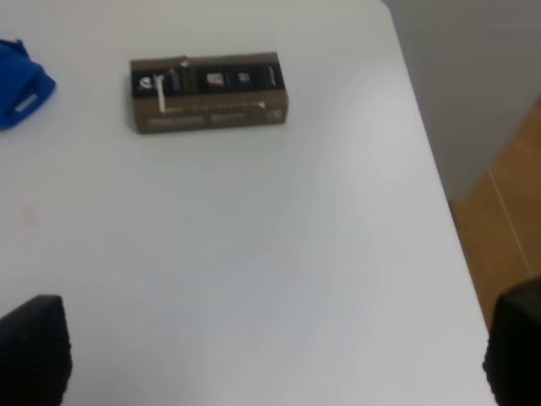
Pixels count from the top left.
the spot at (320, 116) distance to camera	52.8 cm.
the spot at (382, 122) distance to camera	53.0 cm.
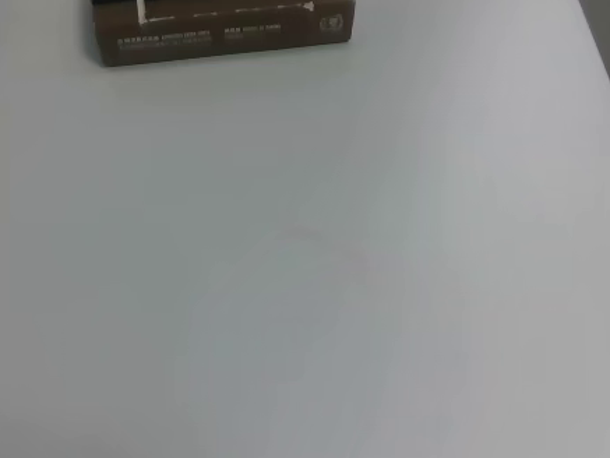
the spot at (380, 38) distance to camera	50.7 cm.
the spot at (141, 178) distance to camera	44.6 cm.
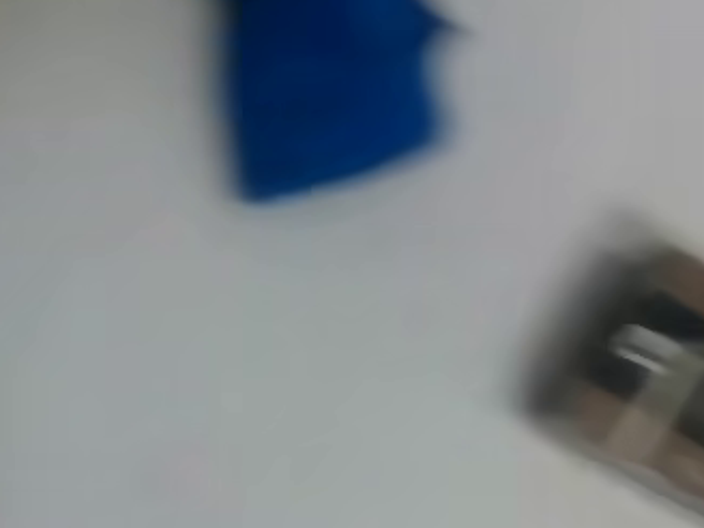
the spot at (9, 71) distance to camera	42.7 cm.
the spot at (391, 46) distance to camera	39.4 cm.
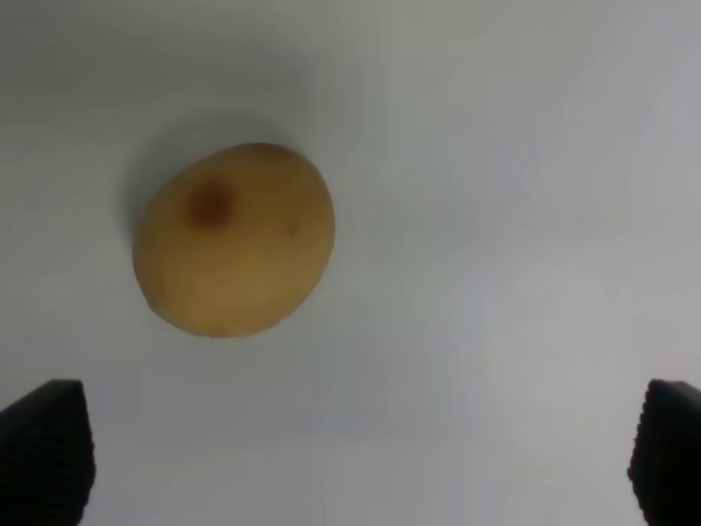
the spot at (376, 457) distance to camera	29.0 cm.
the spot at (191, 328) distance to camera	23.0 cm.
